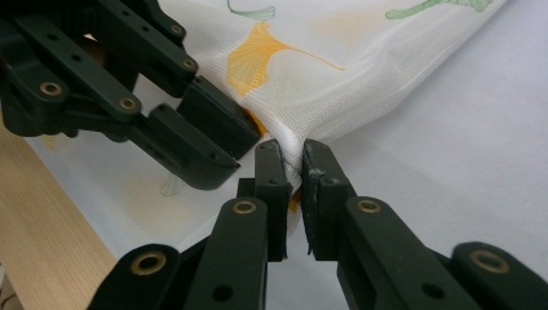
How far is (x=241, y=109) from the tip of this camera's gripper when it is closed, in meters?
0.04

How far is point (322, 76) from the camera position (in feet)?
0.43

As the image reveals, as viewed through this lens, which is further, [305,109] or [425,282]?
[305,109]

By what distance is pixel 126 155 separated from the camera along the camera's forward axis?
7.62 inches

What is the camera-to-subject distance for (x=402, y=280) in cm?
4.8

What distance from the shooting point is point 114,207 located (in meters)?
0.18

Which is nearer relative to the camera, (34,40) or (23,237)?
(34,40)

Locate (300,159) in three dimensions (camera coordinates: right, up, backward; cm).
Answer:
(1.0, -0.2, -10.0)

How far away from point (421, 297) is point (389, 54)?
0.12m

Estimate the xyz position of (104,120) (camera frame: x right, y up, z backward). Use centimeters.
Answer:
(-6.9, 1.4, -11.4)

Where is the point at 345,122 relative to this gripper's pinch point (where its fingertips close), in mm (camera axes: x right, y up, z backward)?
(23, 21, -11)

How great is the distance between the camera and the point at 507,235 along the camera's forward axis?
4.77 inches

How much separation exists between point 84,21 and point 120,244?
12.4 cm

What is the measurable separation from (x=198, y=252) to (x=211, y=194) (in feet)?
0.33

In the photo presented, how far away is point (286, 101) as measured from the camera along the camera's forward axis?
116 millimetres

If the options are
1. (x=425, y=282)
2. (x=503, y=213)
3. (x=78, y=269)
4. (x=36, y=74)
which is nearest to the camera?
(x=425, y=282)

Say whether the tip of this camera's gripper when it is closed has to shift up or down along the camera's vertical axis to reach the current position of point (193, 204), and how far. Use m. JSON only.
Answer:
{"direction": "down", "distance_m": 0.023}

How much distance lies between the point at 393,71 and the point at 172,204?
142 millimetres

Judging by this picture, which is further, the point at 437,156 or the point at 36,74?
the point at 437,156

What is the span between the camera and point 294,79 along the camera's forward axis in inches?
5.14

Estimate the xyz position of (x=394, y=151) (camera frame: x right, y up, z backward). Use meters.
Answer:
(0.064, 0.002, -0.147)

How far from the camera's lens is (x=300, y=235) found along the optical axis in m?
0.13

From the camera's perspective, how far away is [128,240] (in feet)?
0.56

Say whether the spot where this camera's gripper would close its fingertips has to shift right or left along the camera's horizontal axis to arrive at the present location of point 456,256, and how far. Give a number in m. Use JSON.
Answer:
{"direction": "right", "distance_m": 0.029}

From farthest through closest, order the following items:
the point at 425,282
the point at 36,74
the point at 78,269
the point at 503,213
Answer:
the point at 78,269 → the point at 503,213 → the point at 36,74 → the point at 425,282

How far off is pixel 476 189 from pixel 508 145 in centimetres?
2.9

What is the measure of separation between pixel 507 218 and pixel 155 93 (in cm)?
21.5
